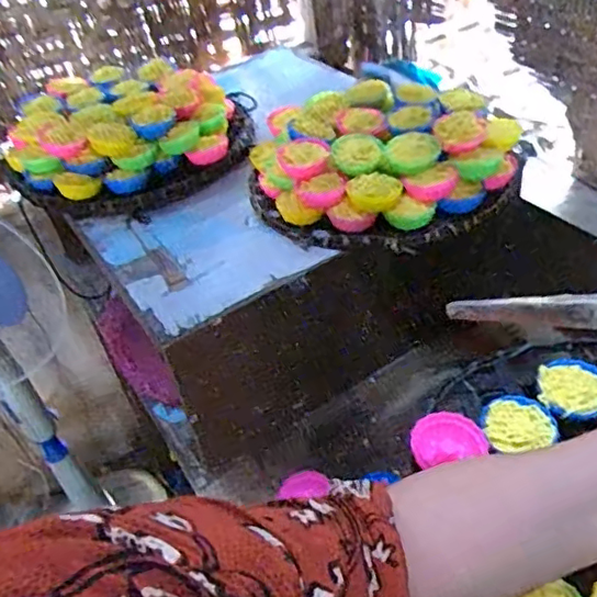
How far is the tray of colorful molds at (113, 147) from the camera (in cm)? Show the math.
Opposite edges: (0, 160), (253, 121)
True span ≈ 36.6 cm
Span in pixels = √((253 - 0)² + (160 - 121)²) = 256 px
Focal length ≈ 620 px
Depth = focal length · true span / span in pixels = 620 · 36.6 / 256 = 88.6 cm
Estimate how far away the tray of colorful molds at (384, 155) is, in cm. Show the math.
Opposite edges: (248, 157), (520, 171)
True span ≈ 34.2 cm
Span in pixels = √((520 - 248)² + (171 - 157)²) = 272 px
Depth = focal length · true span / span in pixels = 620 · 34.2 / 272 = 78.0 cm
